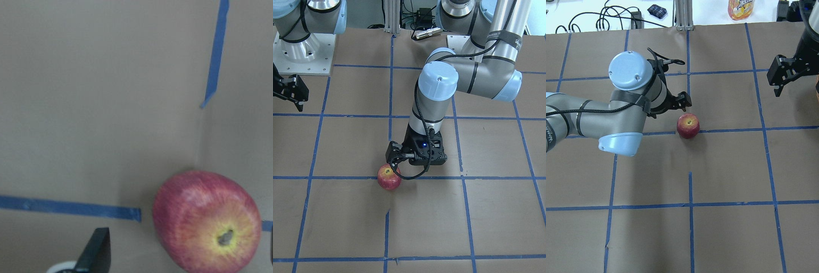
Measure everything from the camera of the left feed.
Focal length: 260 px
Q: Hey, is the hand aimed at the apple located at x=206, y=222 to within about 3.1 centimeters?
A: yes
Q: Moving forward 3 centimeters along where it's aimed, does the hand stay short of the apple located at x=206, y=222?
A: no
